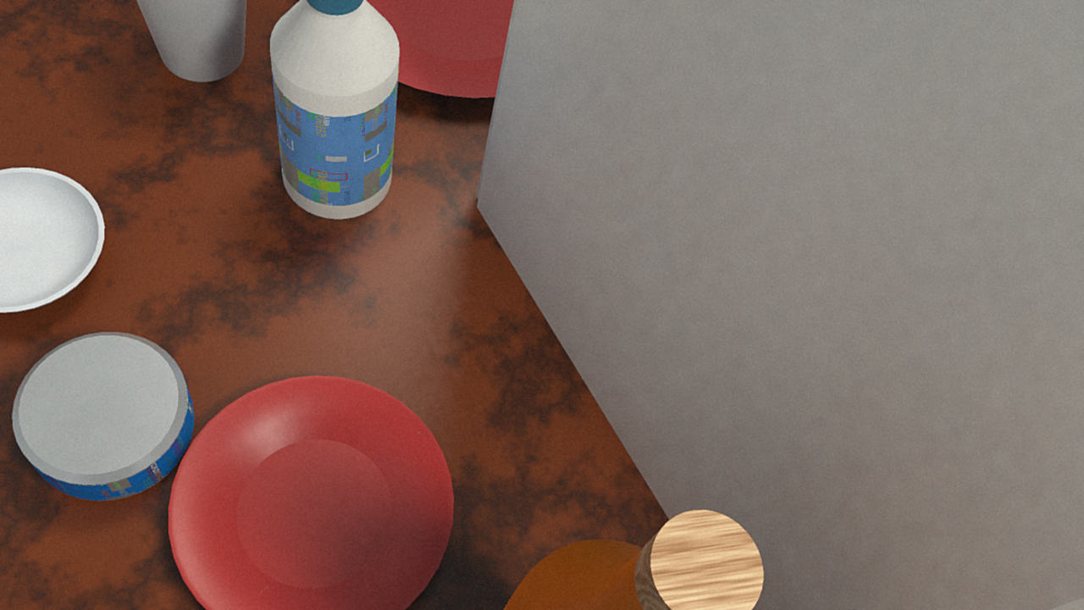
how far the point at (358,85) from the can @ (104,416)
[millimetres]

215 millimeters or so.

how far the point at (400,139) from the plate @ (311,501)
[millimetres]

251 millimeters or so.

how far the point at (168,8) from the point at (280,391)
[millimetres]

238 millimeters or so.

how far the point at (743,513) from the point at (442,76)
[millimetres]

358 millimeters or so.

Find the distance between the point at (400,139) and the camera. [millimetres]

Depth: 677 millimeters.

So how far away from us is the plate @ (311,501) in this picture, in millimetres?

Roughly 552 millimeters.

